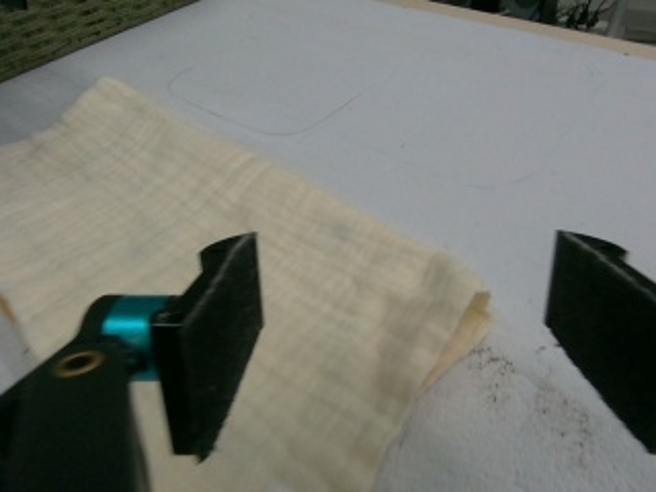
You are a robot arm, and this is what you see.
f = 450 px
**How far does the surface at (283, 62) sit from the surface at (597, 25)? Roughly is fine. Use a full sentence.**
The actual distance between the surface at (597, 25) and the surface at (283, 62) is close to 1.95 meters.

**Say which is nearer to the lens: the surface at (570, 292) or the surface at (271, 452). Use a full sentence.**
In this photo, of the surface at (570, 292) and the surface at (271, 452), the one closer to the camera is the surface at (570, 292).

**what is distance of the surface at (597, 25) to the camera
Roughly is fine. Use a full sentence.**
The distance from the camera to the surface at (597, 25) is 1.75 meters.

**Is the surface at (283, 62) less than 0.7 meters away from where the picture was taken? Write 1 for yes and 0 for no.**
1

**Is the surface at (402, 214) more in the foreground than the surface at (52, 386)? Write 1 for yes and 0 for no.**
0

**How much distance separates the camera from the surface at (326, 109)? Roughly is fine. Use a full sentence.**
In camera coordinates, the surface at (326, 109) has a depth of 0.30 meters.

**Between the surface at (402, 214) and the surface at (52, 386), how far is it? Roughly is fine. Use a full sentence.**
Between the surface at (52, 386) and the surface at (402, 214), the distance is 0.18 meters.

